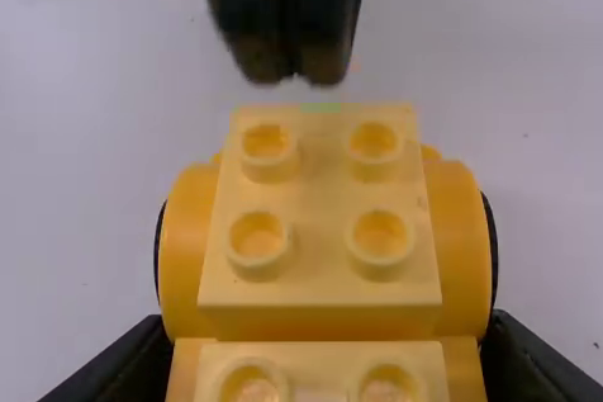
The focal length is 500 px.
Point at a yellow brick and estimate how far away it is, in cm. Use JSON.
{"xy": [308, 400], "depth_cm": 6.1}
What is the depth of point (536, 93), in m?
0.142
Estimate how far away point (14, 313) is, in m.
0.108
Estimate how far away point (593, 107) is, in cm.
13.8
